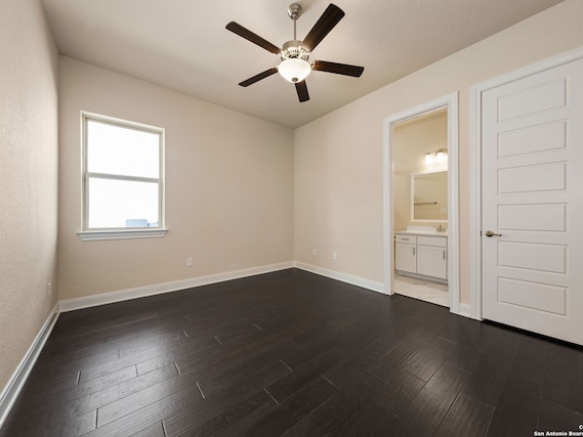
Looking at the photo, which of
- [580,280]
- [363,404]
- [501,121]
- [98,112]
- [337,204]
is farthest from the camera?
[337,204]

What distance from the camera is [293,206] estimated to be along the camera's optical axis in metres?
4.95

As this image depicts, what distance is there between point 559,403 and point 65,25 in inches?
193

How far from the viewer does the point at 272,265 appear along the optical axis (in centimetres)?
456

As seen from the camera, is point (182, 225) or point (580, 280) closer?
point (580, 280)

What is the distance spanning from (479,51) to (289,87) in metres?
2.19

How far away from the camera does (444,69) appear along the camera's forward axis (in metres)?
2.66

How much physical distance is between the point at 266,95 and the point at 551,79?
3136mm

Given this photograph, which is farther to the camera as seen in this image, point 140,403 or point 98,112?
point 98,112

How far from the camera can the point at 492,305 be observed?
7.68 ft

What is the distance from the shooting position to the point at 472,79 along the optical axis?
2.44 metres

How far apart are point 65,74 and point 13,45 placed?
158 centimetres

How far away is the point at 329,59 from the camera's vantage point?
271 cm

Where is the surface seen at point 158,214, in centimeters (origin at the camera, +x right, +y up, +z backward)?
(-196, 6, -338)

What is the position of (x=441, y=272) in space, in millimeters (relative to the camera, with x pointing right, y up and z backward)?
(2367, -859, -3578)

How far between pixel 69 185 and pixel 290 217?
11.2 feet

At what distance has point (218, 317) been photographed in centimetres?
252

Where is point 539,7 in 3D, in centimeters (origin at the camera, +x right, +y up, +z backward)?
(218, 186, -198)

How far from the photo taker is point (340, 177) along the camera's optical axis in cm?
395

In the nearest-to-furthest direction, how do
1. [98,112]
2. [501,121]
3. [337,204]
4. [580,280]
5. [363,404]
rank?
[363,404] < [580,280] < [501,121] < [98,112] < [337,204]

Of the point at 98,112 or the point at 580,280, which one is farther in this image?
the point at 98,112

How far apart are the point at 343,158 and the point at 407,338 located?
9.23 feet

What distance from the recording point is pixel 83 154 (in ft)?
9.28
